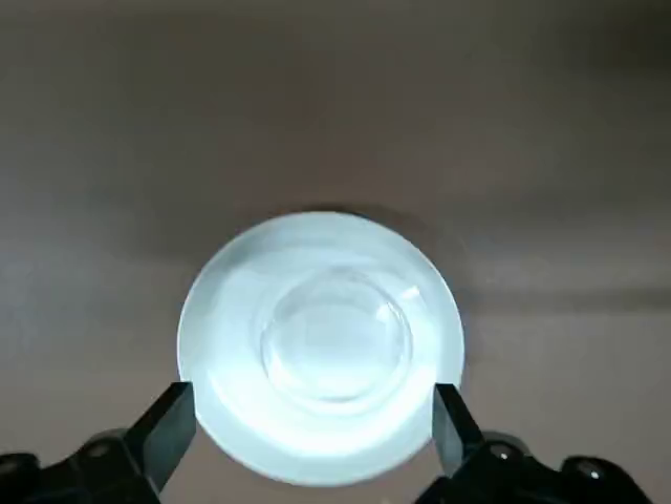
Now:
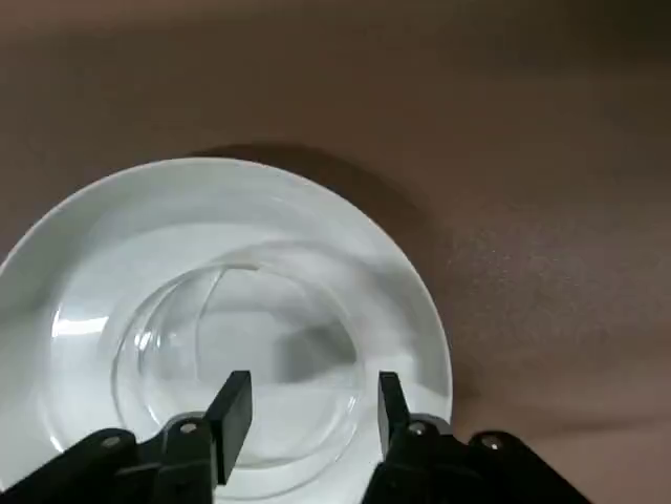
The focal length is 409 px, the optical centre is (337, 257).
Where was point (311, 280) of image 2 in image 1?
[383, 288]
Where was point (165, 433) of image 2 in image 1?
on the gripper
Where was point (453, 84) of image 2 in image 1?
[482, 178]
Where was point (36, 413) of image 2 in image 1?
[202, 353]
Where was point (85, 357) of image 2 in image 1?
[234, 322]
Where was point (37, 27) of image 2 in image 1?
[234, 118]
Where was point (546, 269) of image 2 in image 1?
[526, 295]
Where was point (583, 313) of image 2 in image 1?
[546, 324]
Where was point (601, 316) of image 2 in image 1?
[557, 327]
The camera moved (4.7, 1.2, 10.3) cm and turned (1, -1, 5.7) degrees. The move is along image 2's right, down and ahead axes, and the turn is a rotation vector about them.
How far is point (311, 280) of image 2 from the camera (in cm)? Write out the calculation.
Same point in image 1: (383, 288)
Lens distortion: small
Corrected for the turn = (383, 288) rotated by (-1, 1, -5.7) degrees = (394, 290)
Shift in x = 394 - 311 = 83 px
Pixels from centre = 394 - 337 = 57 px
Depth = (focal length × move right - pixels from centre × move ahead) / shift = (409 × 4.7 - 57 × 10.3) / 83 = (1922.3 - 587.1) / 83 = 1335.2 / 83 = 16.1 cm
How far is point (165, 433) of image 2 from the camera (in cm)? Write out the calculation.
Same point in image 1: it moves with the camera, so can't triangulate
Depth ≈ 10.5 cm
